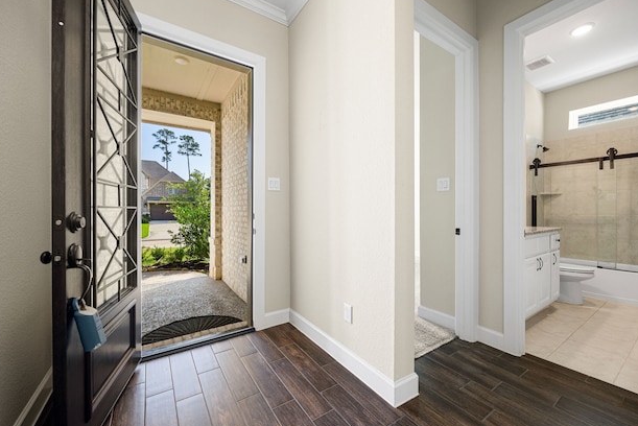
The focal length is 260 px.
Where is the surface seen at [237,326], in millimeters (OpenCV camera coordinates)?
(-738, 1026, 2385)

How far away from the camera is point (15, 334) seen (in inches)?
45.9

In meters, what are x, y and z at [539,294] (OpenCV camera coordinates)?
(2.02, 0.75, 2.42)

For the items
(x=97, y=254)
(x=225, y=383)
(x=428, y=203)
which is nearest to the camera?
(x=97, y=254)

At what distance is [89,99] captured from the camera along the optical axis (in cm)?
111

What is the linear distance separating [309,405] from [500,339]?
4.96ft

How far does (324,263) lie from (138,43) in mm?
2013

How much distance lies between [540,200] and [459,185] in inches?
131

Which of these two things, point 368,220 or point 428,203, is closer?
point 368,220

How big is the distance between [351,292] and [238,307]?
73.2 inches

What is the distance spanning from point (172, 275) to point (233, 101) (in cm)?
303

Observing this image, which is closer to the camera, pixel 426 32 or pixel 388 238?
pixel 388 238

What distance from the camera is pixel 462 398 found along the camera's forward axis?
1.44 meters

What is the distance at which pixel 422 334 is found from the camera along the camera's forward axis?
220 cm

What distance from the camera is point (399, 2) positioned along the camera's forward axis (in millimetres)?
1387

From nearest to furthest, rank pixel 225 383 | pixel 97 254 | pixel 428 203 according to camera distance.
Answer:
pixel 97 254, pixel 225 383, pixel 428 203

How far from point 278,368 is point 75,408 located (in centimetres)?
103

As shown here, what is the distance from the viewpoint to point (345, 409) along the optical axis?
1364 millimetres

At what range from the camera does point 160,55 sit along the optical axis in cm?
305

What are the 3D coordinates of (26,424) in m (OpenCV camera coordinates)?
(-1.31, 0.94, 1.18)

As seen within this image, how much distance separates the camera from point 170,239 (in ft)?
16.2

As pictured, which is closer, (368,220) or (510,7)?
(368,220)

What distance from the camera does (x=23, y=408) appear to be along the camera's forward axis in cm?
118
